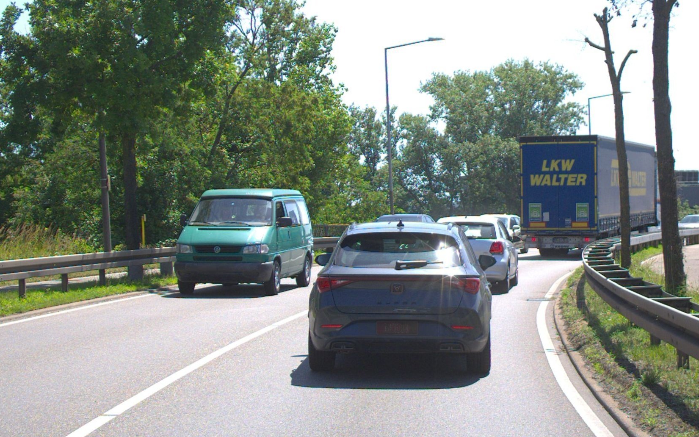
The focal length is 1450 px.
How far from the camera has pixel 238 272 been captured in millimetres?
26444

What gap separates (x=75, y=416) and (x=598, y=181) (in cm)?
3721

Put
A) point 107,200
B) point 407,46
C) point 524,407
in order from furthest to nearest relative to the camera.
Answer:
point 407,46, point 107,200, point 524,407

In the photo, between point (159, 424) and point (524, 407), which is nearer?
point (159, 424)

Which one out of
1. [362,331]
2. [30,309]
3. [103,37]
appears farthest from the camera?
[103,37]

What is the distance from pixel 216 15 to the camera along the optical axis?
102 ft

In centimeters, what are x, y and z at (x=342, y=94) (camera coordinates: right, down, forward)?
(-24, -449, 5282)

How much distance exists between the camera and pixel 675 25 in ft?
58.9

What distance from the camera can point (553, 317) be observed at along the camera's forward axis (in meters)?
21.0

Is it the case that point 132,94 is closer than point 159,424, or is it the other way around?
point 159,424

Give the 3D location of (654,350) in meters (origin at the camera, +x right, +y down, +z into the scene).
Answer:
(3.00, 1.29, 14.25)

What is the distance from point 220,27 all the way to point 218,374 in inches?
732

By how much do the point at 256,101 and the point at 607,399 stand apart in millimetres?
35613

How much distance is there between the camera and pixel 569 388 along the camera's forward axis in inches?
506

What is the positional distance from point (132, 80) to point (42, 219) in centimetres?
1640

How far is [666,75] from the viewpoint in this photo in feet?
58.6

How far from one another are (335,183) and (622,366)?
133 feet

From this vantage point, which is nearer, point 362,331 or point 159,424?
point 159,424

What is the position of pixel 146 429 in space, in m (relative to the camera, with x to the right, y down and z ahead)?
(-1.43, 1.47, 10.21)

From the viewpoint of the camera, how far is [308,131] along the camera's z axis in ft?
151

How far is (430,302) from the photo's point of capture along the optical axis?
12.7 metres

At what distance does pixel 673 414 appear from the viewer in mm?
10223

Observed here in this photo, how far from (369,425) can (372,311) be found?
222 cm
